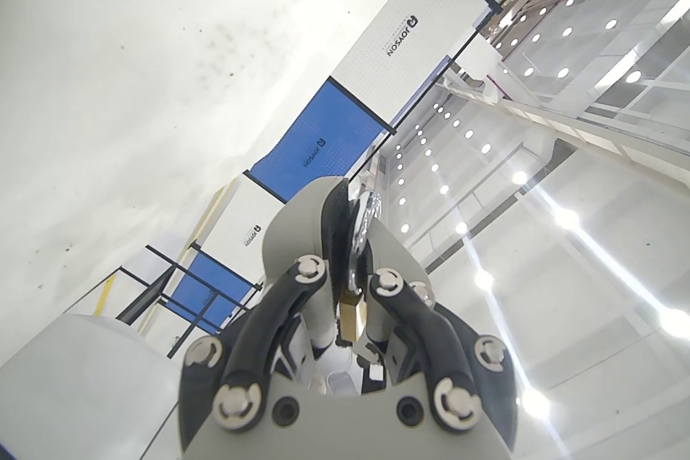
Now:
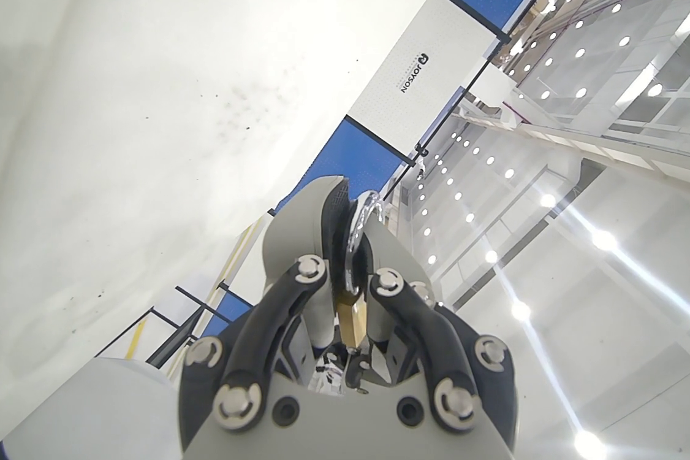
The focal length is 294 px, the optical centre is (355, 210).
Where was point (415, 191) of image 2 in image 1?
[393, 160]
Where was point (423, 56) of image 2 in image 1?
[413, 19]
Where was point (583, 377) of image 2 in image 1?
[535, 342]
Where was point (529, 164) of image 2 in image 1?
[505, 140]
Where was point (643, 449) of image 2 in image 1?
[583, 409]
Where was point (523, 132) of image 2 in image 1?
[503, 108]
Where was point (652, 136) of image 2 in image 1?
[624, 122]
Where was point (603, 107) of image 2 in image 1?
[583, 89]
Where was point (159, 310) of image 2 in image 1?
[128, 268]
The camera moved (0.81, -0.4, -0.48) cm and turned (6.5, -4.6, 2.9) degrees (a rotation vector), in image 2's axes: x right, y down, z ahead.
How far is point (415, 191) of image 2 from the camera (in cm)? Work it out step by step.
Match in image 1: (393, 160)
Lens distortion: small
Corrected for the turn = (393, 160) rotated by (-6.5, 4.6, -2.9) degrees = (415, 191)
Parallax in x = 415 − 415 = 0 px, too small to triangulate
Estimated depth ≈ 1228.7 cm
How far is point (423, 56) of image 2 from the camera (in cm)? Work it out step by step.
Match in image 1: (413, 19)
Lens distortion: small
Corrected for the turn = (413, 19) rotated by (-6.5, 4.6, -2.9) degrees = (425, 58)
Parallax in x = 425 − 423 = 2 px, too small to triangulate
Estimated depth ≈ 287.0 cm
